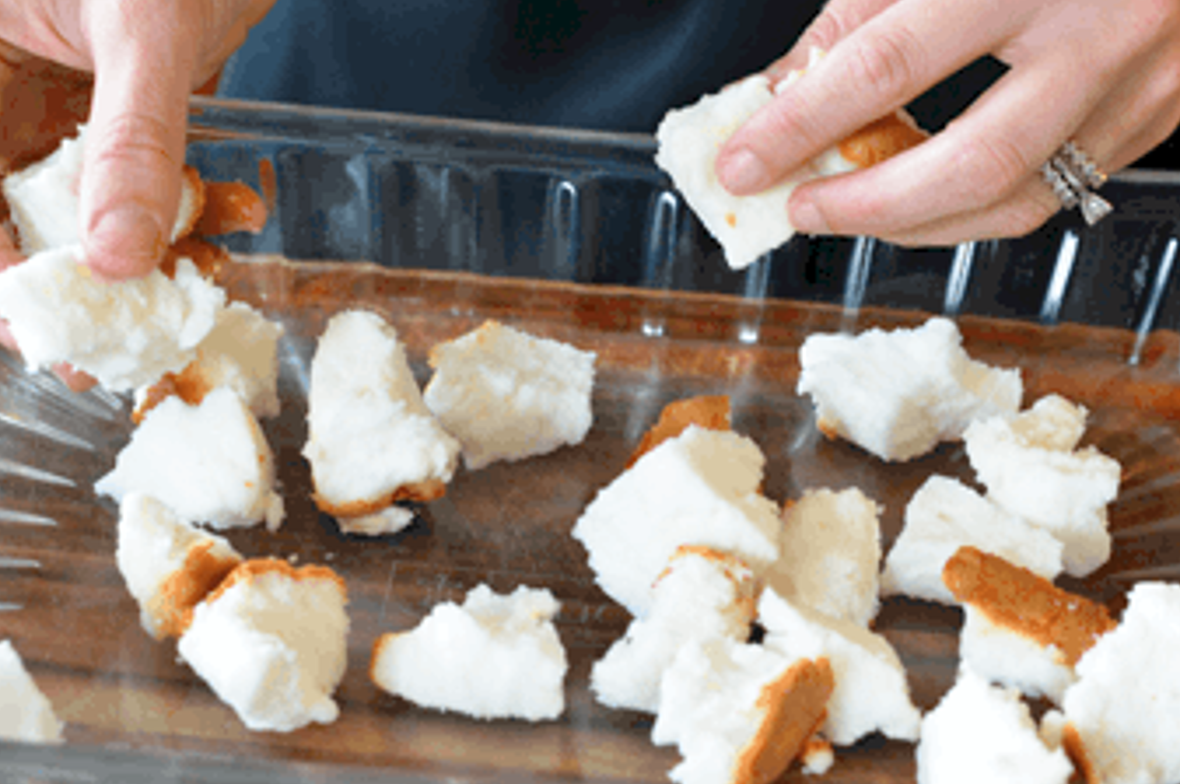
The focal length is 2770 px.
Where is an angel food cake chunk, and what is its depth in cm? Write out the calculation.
Location: (775, 201)
Edges: (667, 173), (922, 138)
Apparent size = sqrt((922 - 667)^2 + (173 - 138)^2) = 257 px
Actual size ≈ 5.2 cm
Depth = focal length * actual size / apparent size = 2770 * 5.2 / 257 = 56.0 cm
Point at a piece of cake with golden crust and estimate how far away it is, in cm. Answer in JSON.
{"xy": [1157, 708], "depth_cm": 52.2}
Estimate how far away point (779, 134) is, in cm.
53.6
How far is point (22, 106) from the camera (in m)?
0.567
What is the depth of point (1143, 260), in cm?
63.1
